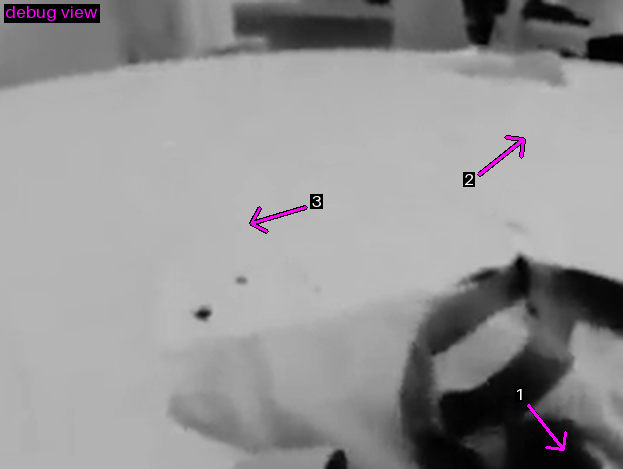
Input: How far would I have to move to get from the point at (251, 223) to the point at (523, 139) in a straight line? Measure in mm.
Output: approx 338 millimetres
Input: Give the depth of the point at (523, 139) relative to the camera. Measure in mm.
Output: 515 millimetres from the camera.
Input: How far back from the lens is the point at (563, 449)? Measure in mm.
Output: Roughly 145 millimetres.
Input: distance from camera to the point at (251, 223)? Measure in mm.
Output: Looks like 349 millimetres.
